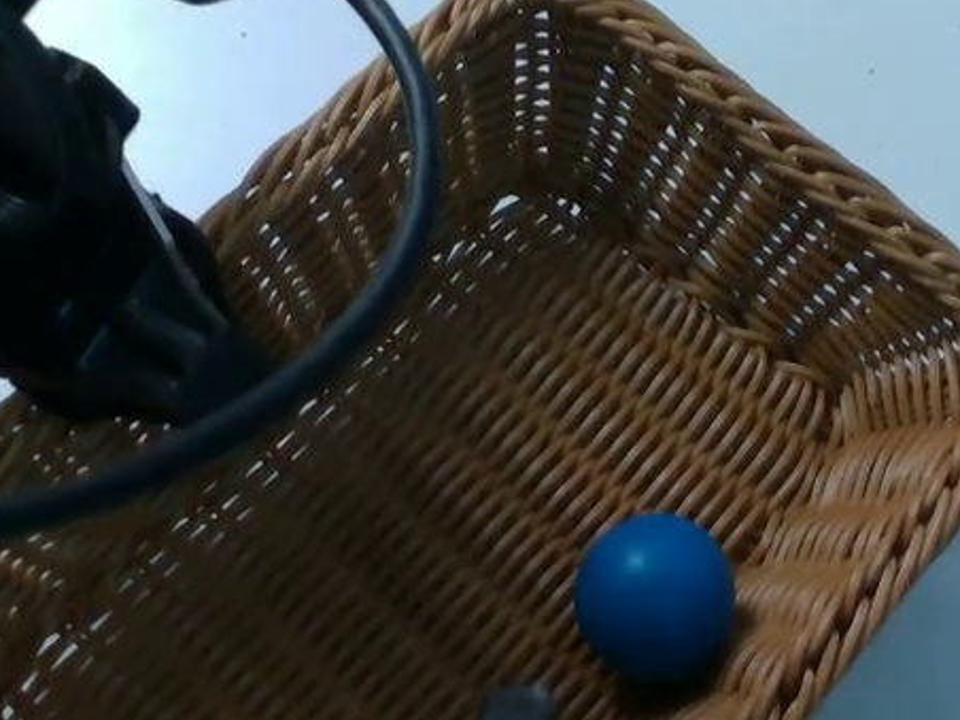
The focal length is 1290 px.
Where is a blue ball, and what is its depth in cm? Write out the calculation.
Pixel: (657, 576)
Edge pixels: (654, 515), (654, 680)
Apparent span = 680 - 515 = 165 px
True span: about 4.4 cm
Distance = focal length * true span / apparent span = 1290 * 4.4 / 165 = 34.4 cm
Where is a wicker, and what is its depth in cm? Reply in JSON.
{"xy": [209, 693], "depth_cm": 36.1}
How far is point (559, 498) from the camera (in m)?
0.38
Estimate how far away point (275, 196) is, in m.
0.35
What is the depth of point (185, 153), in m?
0.43
